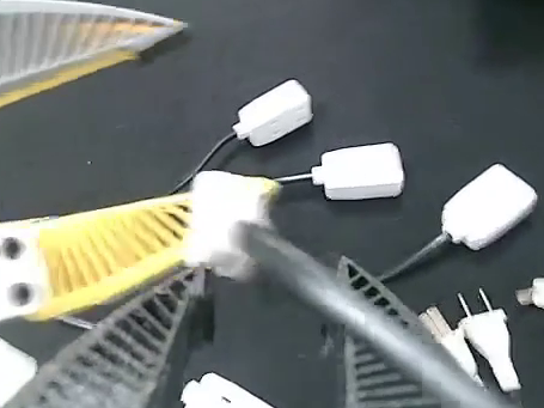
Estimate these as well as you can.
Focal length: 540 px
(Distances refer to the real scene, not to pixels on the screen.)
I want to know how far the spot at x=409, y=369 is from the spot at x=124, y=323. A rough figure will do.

51 mm

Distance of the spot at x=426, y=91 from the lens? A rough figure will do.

380 mm

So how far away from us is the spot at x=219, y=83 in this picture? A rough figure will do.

406 mm

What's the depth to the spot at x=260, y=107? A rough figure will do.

353 mm

